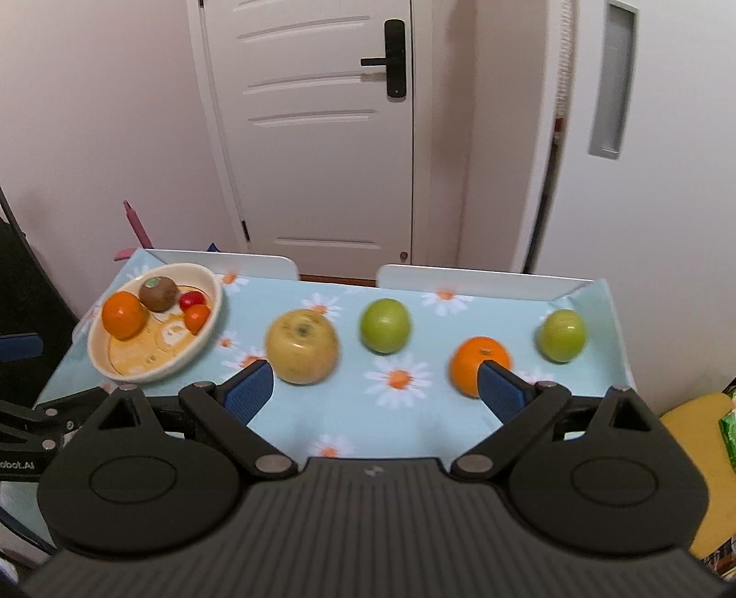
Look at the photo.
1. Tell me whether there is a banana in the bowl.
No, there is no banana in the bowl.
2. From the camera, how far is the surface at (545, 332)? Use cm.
32
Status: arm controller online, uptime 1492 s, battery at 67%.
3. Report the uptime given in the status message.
The uptime is 1492 s.
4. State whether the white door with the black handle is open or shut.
It is shut.
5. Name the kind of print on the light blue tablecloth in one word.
Floral
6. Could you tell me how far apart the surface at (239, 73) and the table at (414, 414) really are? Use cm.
128
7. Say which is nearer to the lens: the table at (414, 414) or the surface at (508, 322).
table at (414, 414)
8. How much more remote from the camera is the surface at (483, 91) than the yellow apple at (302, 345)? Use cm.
43
